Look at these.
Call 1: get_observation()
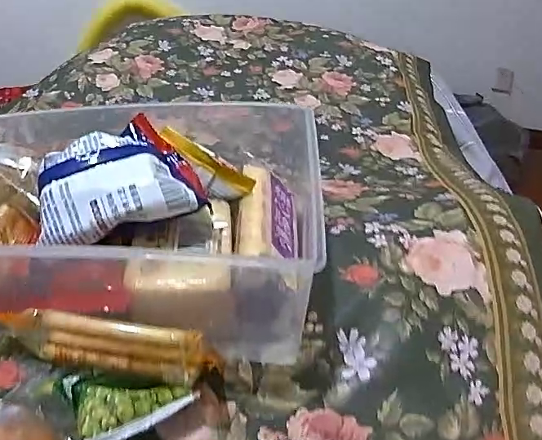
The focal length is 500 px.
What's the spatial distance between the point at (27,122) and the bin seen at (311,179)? 212 millimetres
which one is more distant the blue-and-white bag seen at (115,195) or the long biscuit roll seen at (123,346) the blue-and-white bag
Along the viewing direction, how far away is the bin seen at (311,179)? 256 millimetres
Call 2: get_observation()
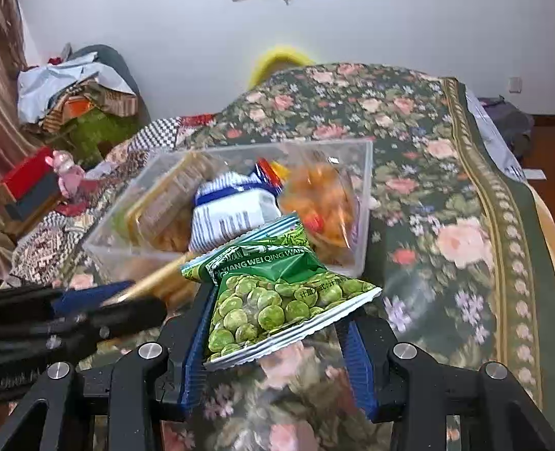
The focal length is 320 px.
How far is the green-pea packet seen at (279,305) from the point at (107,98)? 1776 millimetres
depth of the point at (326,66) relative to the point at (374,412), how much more 666 millimetres
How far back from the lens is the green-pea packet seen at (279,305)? 95 millimetres
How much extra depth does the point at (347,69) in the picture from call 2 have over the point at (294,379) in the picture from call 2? 497 millimetres
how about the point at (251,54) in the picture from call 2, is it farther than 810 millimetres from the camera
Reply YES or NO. YES
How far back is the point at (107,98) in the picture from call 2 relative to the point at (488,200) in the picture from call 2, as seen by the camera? 1177 millimetres
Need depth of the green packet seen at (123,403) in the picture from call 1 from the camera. 197 millimetres
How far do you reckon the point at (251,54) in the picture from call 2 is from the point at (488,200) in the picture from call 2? 1491 millimetres
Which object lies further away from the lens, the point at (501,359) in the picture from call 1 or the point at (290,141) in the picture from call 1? the point at (290,141) in the picture from call 1
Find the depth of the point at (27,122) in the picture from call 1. 332 millimetres
